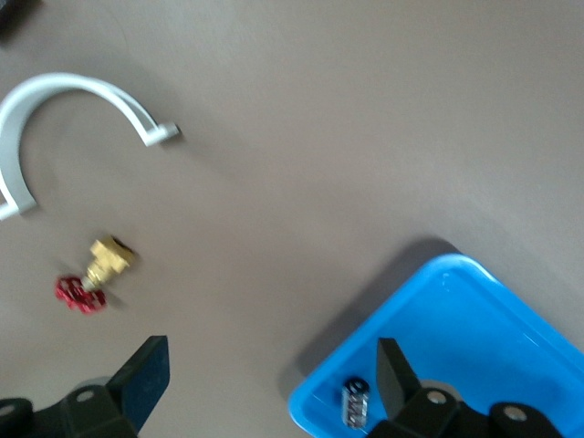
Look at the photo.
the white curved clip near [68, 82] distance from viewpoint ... 307 mm
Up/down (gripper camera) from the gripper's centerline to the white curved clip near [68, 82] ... up
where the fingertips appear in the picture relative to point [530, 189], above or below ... below
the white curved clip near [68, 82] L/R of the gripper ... left
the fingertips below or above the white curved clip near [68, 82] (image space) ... below
